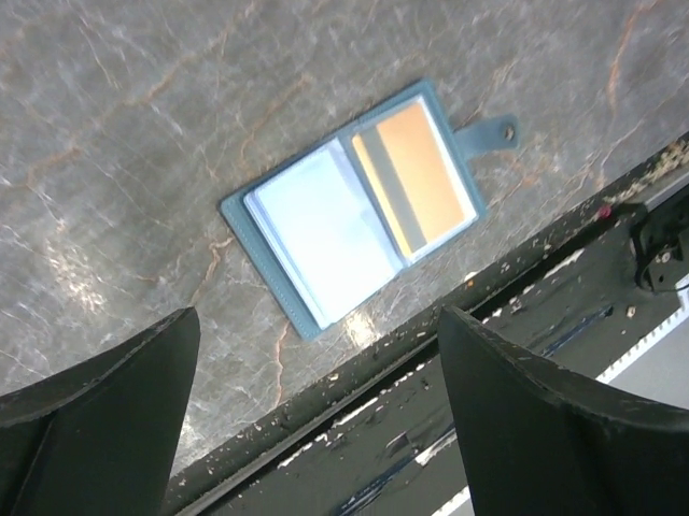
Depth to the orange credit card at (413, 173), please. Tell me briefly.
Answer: Its depth is about 30.4 centimeters.
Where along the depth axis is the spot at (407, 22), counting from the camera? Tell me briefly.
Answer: Its depth is about 29.7 centimeters.
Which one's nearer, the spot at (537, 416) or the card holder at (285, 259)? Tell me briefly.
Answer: It looks like the spot at (537, 416) is nearer.
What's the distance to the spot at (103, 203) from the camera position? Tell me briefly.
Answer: Approximately 24.3 centimeters.
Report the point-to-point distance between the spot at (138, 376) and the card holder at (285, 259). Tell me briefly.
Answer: Around 18.1 centimeters.
